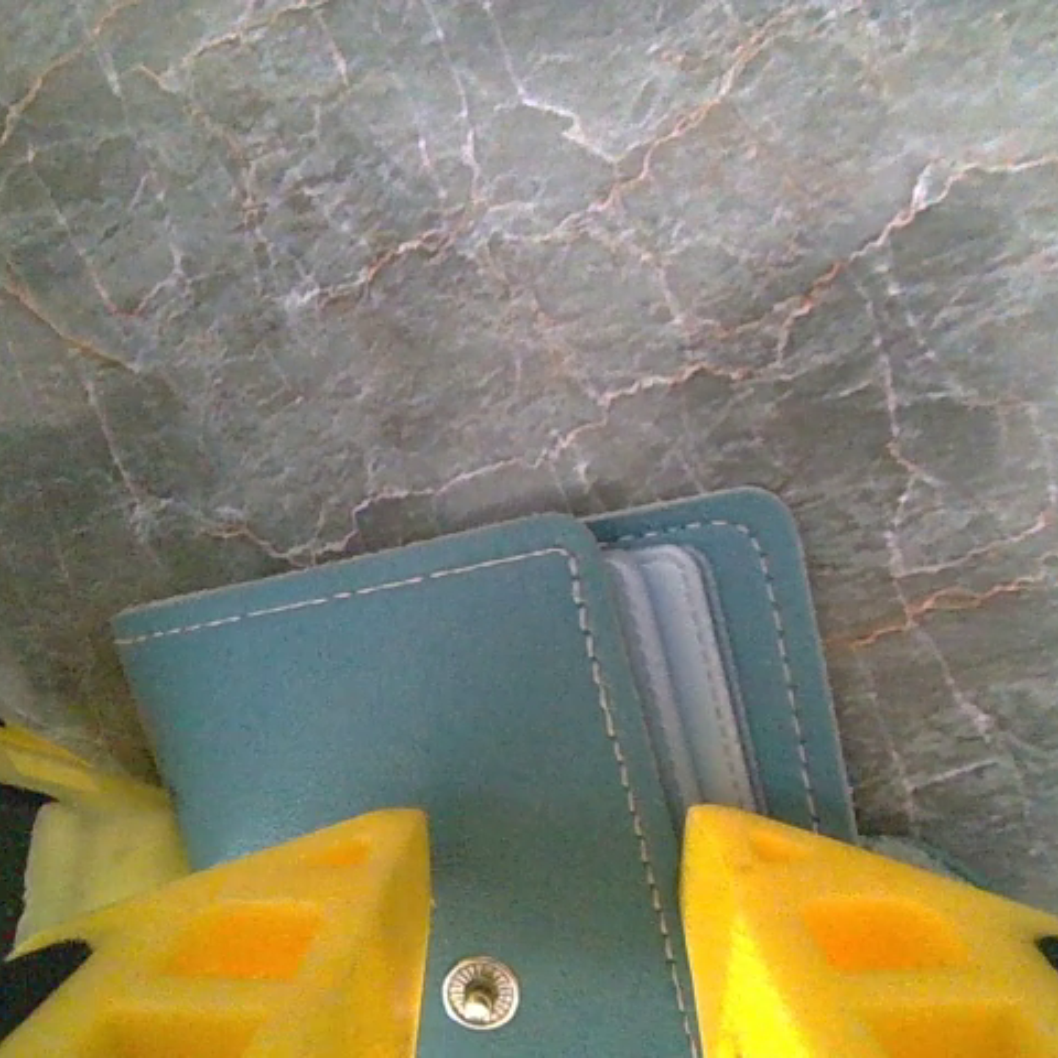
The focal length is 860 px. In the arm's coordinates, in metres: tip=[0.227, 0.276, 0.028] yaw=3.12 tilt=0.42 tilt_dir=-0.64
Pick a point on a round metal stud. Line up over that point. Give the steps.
Round metal stud: at (483, 986)
Going straight down, the gripper lands at: (558, 844)
Offset right in the picture: about -0.009 m
Offset up in the picture: about -0.019 m
Picture right, in the arm's axes = (cos(yaw), sin(yaw)) = (cos(3.12), sin(3.12)) = (-1.000, 0.022)
Picture up, in the arm's axes = (-sin(yaw), cos(yaw)) = (-0.022, -1.000)
Move = offset right * picture right + offset up * picture up = -0.009 * (-1.000, 0.022) + (-0.019) * (-0.022, -1.000) = (0.009, 0.019) m
Target = tip + move = (0.227, 0.276) + (0.009, 0.019) = (0.236, 0.295) m
Distance to move = sqrt(0.009^2 + 0.019^2) = 0.021 m
Lined up to begin with (within 0.02 m)? 0.021 >= 0.02, so no
